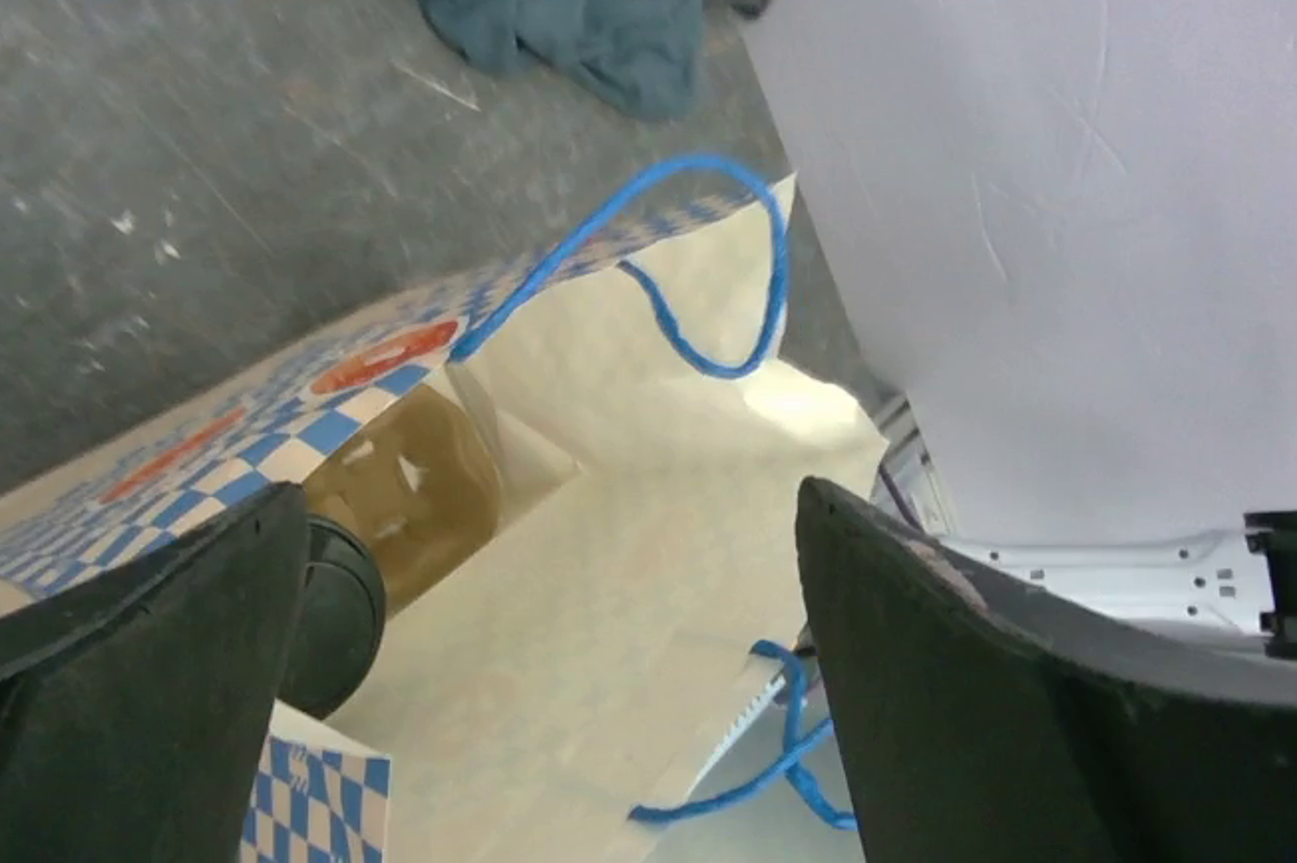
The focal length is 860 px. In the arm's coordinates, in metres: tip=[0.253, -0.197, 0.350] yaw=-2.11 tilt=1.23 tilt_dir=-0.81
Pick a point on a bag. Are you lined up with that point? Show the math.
Bag: at (565, 675)
Where the gripper would land if lowered vertically: (122, 570)
Offset right in the picture ~ 0.133 m
Offset up in the picture ~ -0.045 m
Picture right, in the arm's axes = (cos(yaw), sin(yaw)) = (cos(-2.11), sin(-2.11)) = (-0.513, -0.858)
Picture up, in the arm's axes = (-sin(yaw), cos(yaw)) = (0.858, -0.513)
Move = offset right * picture right + offset up * picture up = 0.133 * (-0.513, -0.858) + (-0.045) * (0.858, -0.513) = (-0.107, -0.091) m
Target = tip + move = (0.253, -0.197) + (-0.107, -0.091) = (0.146, -0.288) m
Distance to move = sqrt((-0.107)**2 + (-0.091)**2) = 0.140 m
Lined up (within 0.02 m)? 0.140 >= 0.02, so no
